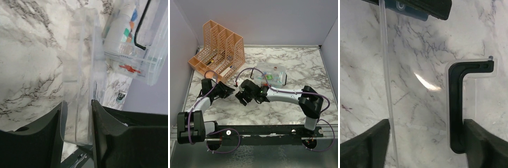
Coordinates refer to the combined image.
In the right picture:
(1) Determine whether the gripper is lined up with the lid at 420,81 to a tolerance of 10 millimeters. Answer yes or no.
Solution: No.
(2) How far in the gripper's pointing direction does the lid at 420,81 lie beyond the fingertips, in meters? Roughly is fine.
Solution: 0.07
